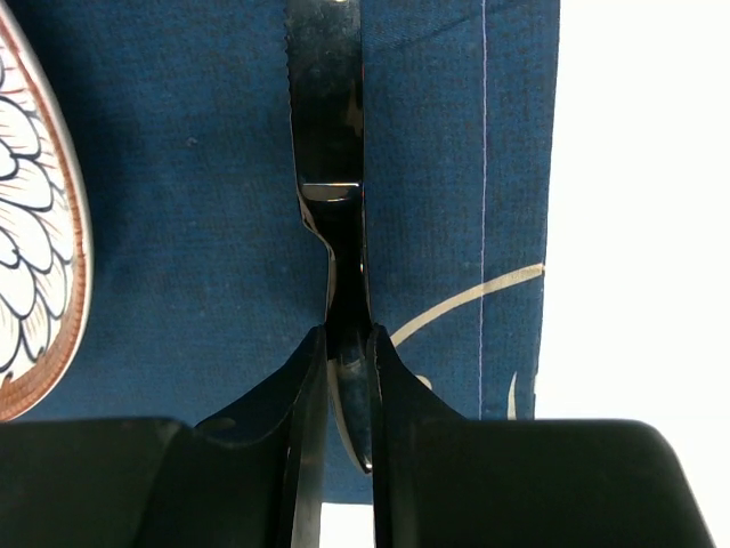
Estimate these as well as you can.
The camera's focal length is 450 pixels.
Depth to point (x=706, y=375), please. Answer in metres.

0.158 m.

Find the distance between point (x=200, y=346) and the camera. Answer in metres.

About 0.177 m.

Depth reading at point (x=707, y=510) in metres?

The camera is 0.188 m from point (x=707, y=510).

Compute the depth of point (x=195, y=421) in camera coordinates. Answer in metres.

Roughly 0.194 m.

